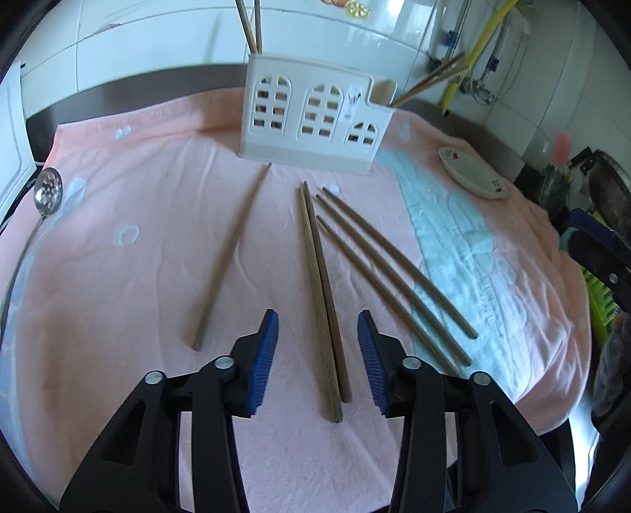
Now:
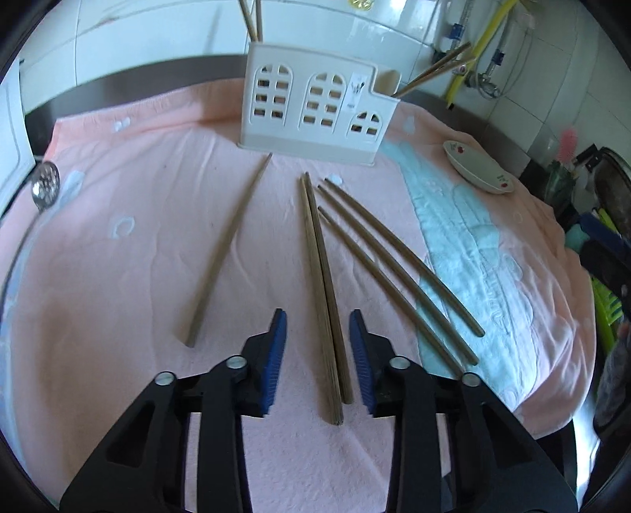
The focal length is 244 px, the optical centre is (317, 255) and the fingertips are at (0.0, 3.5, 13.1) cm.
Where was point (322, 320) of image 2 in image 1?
[321, 324]
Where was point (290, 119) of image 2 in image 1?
[288, 130]
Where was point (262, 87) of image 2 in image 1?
[262, 98]
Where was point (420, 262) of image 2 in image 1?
[414, 268]
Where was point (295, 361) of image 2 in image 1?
[297, 363]
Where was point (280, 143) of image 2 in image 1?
[280, 153]
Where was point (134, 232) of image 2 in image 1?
[139, 240]
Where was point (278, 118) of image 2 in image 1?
[277, 129]
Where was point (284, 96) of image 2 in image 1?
[283, 107]
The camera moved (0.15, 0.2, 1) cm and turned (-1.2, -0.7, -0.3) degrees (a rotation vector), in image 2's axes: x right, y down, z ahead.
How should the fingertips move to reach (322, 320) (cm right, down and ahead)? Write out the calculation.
In image 1: (321, 324)
Lens distortion: small
Corrected for the turn = (321, 324) rotated by (1.2, 0.7, 0.3) degrees = (324, 319)
Parallax in x = 324 − 322 = 2 px, too small to triangulate
Estimated depth ≈ 16.5 cm
Right of the camera = (x − centre x) × depth ÷ focal length = (322 − 317) × 16.5 ÷ 244 = 0.3 cm
Down from the camera = (y − centre y) × depth ÷ focal length = (320 − 255) × 16.5 ÷ 244 = 4.4 cm
Offset = (right, down, depth) − fingertips = (0.3, 4.4, 16.5) − (0.0, 3.5, 13.1) = (0.3, 0.9, 3.4) cm
Between the fingers? no
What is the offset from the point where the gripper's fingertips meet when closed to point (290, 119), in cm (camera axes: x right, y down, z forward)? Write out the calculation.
In image 1: (288, 130)
Lens distortion: too large to triangulate
Estimated depth ≈ 26.0 cm
Right of the camera ≈ -3.4 cm
Down from the camera ≈ -16.3 cm
Offset = (right, down, depth) − fingertips = (-3.4, -16.3, 26.0) − (0.0, 3.5, 13.1) = (-3.4, -19.8, 12.9) cm
Between the fingers? no
